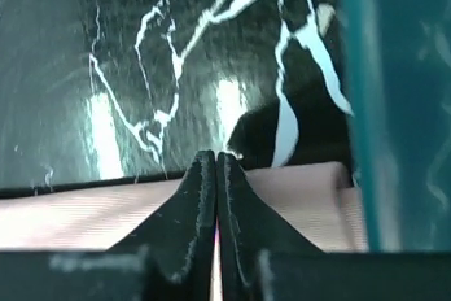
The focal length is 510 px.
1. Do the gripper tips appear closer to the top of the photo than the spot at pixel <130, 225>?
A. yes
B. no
A.
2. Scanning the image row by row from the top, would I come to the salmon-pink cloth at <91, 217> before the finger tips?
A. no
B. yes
A.
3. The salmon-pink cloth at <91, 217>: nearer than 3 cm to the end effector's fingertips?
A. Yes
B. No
B.
